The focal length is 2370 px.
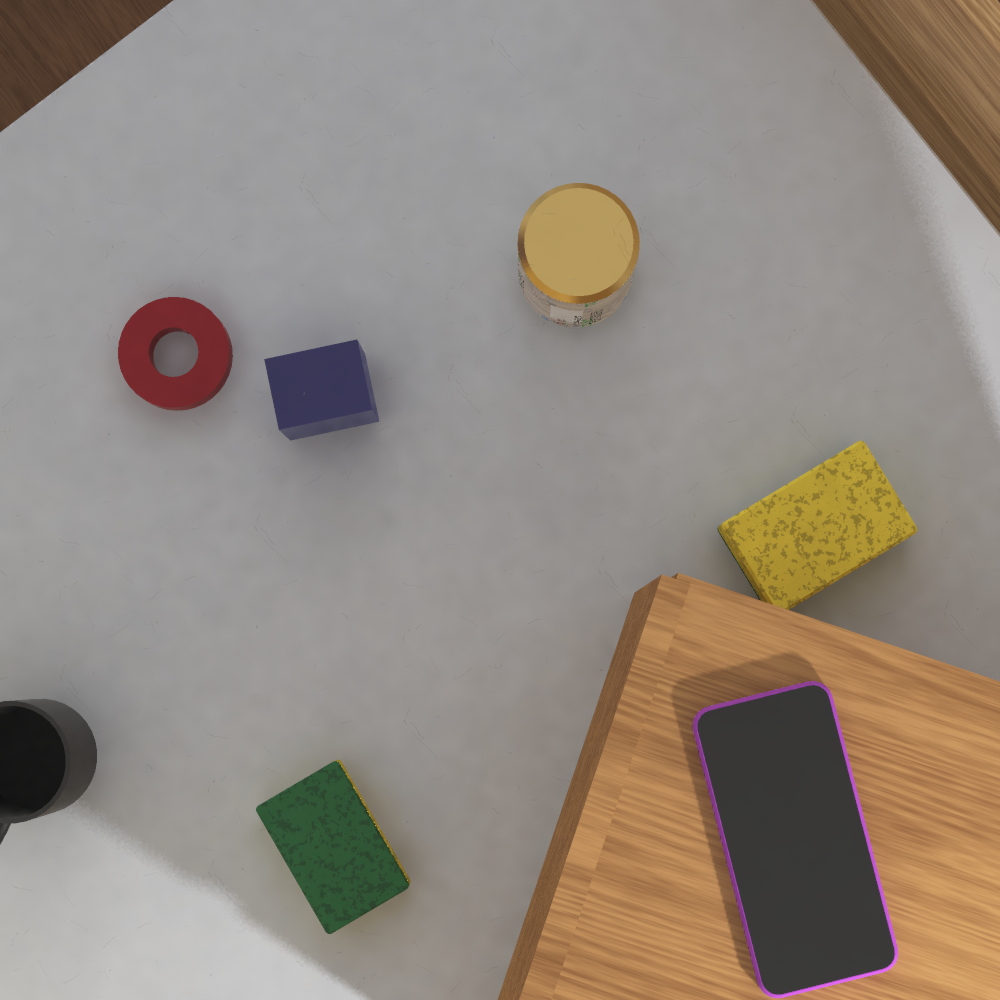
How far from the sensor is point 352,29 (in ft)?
5.10

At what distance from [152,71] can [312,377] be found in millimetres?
249

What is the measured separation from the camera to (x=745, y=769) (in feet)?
3.92

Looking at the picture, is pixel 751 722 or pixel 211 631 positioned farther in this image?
pixel 211 631

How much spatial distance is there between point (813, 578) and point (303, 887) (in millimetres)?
374

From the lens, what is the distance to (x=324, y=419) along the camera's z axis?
4.806 feet

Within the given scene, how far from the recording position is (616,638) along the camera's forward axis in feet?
5.00

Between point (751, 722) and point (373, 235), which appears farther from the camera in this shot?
point (373, 235)

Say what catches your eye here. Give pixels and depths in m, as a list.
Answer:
- sponge (333, 846): 1.491 m

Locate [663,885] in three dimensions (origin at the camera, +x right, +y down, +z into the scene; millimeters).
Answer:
(83, 195, 1199)

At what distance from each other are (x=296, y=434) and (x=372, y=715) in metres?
0.19

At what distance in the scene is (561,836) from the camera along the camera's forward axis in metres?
1.37

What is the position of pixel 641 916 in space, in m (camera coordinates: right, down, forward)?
(0.071, 0.210, 1.198)

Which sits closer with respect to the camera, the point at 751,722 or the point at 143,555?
the point at 751,722

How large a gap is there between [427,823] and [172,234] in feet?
1.37

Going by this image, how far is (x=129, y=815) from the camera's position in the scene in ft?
4.99

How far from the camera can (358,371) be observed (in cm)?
146.7

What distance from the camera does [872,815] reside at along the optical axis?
1.20 metres
